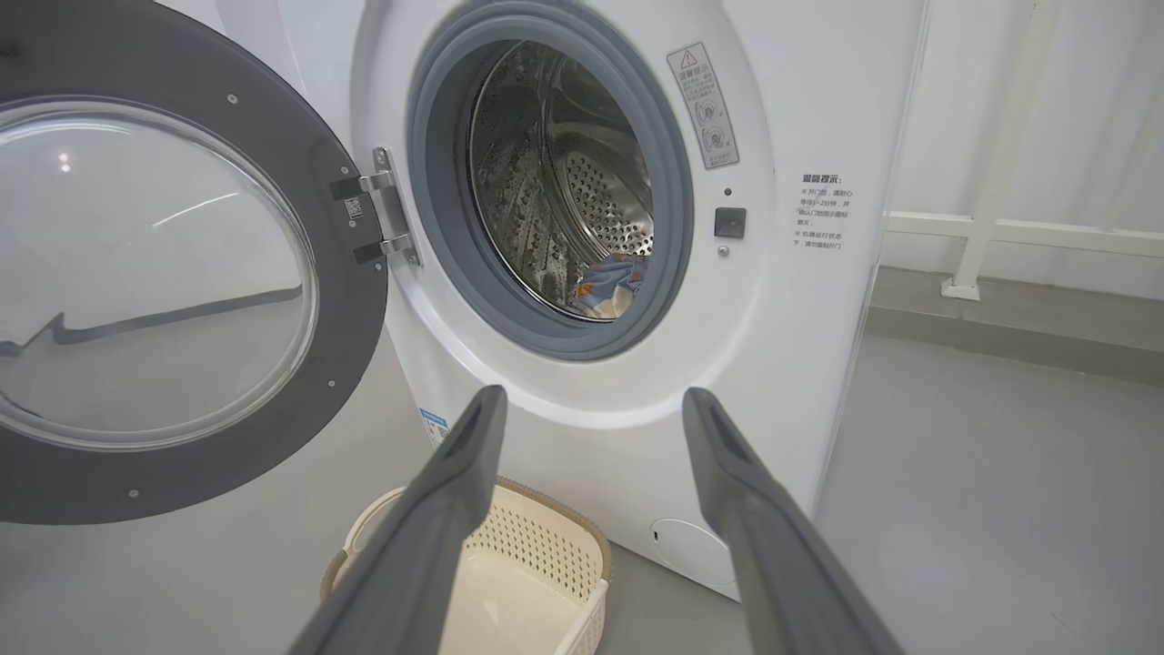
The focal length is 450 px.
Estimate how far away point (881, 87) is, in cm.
23.0
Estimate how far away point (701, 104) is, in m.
0.300
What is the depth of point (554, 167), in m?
0.733
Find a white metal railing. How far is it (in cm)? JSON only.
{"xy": [984, 228], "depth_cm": 83.0}
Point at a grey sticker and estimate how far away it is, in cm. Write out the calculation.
Pixel: (688, 60)
Opposite edges: (684, 48), (725, 164)
Span in the image = √((725 - 684)² + (164 - 48)²) = 123 px
True span ≈ 8.1 cm
Depth = focal length × true span / span in the image = 450 × 8.1 / 123 = 29.6 cm
